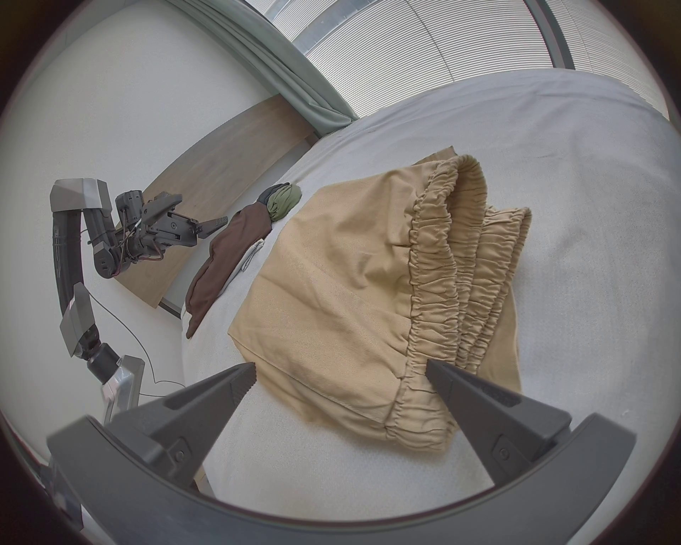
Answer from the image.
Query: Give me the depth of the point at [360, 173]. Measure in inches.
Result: I'd say 12.1 in.
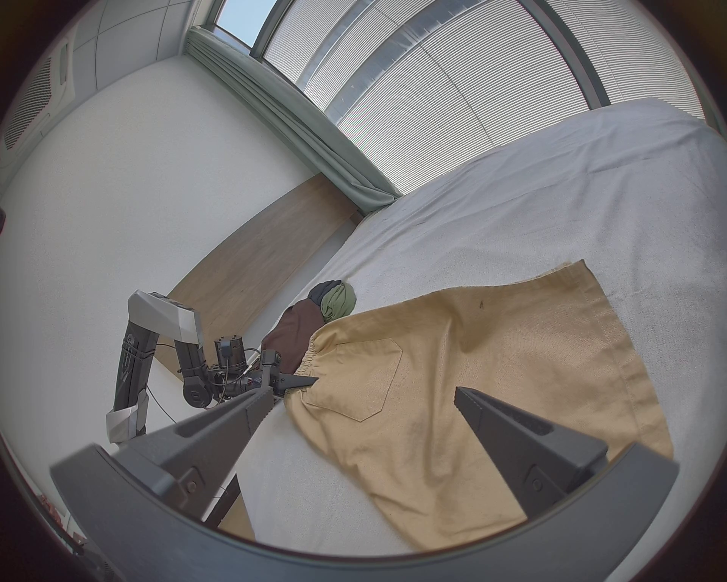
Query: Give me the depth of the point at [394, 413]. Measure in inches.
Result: I'd say 7.6 in.
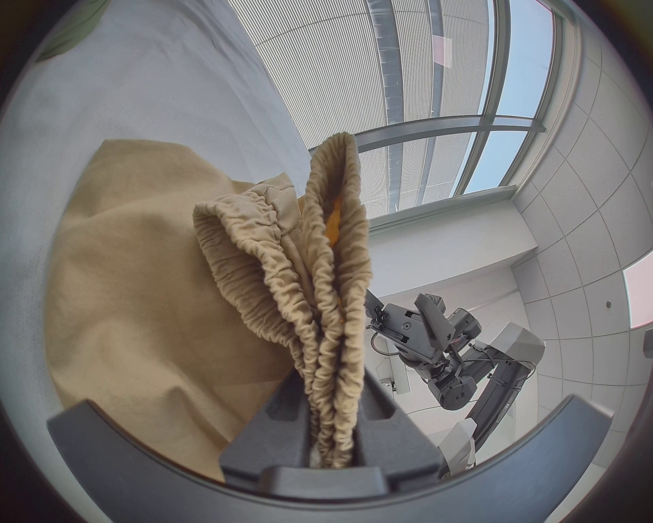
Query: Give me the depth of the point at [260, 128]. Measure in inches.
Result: I'd say 14.2 in.
